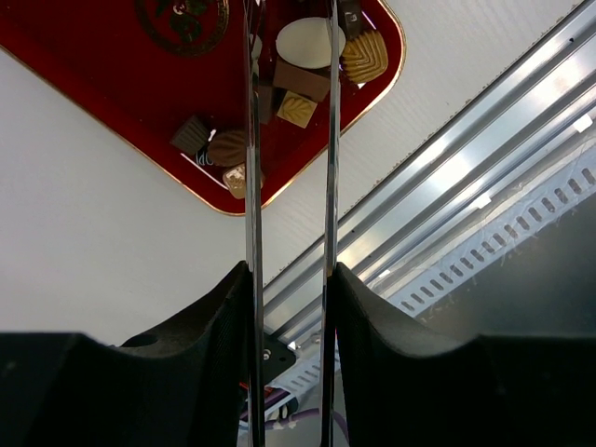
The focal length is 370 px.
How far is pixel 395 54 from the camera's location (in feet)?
0.70

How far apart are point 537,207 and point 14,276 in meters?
0.45

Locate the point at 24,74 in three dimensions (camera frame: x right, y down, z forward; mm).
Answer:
(-175, -96, 230)

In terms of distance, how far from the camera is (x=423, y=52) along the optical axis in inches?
9.00

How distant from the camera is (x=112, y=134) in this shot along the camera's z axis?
0.828 feet

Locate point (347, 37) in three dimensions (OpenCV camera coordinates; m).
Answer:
(0.028, -0.107, 0.207)

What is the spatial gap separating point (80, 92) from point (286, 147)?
0.446 ft

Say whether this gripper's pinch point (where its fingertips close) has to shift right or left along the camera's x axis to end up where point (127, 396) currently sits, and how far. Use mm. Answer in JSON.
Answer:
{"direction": "left", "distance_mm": 17}

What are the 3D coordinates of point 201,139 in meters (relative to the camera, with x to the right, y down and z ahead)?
(-0.065, -0.058, 0.243)

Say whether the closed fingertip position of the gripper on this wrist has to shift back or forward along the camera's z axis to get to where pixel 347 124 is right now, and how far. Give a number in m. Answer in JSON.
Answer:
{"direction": "forward", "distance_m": 0.090}

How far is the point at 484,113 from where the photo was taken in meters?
0.25

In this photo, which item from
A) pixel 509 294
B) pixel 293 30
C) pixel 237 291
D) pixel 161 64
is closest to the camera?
pixel 237 291

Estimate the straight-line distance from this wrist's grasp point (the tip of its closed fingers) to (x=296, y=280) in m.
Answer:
0.18

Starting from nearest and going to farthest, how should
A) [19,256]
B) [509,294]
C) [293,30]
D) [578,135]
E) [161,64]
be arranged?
[293,30] < [161,64] < [578,135] < [19,256] < [509,294]

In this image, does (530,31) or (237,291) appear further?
(530,31)

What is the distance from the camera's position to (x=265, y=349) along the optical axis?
1.199ft

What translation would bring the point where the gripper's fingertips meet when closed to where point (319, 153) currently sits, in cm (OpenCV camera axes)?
(1.8, -6.8, 10.2)

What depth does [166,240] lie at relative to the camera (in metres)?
0.30

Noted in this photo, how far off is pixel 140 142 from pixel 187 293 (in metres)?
0.15

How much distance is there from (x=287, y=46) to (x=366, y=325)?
0.18 meters

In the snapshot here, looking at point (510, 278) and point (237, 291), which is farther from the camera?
point (510, 278)

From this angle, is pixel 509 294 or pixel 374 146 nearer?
pixel 374 146

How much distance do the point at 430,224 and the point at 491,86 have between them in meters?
0.11

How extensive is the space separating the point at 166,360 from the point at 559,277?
14.91 inches

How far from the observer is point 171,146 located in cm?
25.4

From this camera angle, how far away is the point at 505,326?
1.178 ft

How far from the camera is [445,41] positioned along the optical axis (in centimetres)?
22.5
